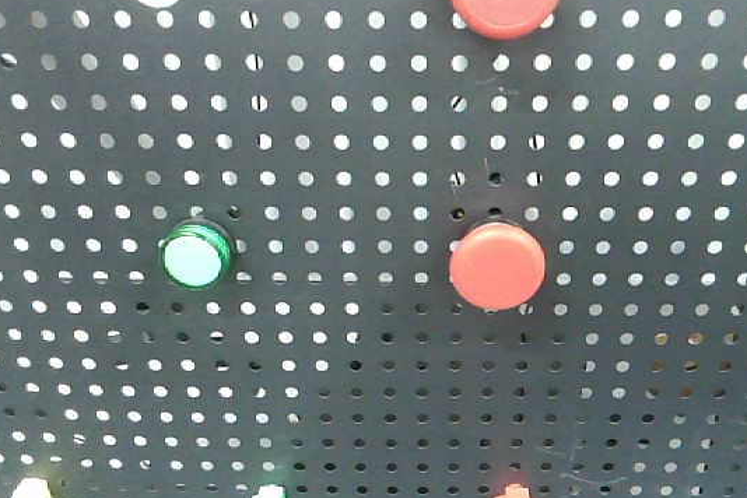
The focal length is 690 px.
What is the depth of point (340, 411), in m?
0.339
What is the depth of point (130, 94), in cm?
27.3
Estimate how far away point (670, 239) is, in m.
0.297
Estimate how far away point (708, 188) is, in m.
0.287
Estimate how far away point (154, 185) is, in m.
0.290
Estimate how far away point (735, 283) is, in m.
0.306
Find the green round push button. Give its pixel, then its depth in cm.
(192, 255), 28.7 cm
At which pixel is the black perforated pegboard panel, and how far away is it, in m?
(684, 393), 0.335 m
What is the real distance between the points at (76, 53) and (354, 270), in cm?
13.9
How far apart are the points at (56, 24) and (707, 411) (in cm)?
33.2
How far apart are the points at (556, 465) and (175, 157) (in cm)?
23.7
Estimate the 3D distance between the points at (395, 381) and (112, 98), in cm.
17.4
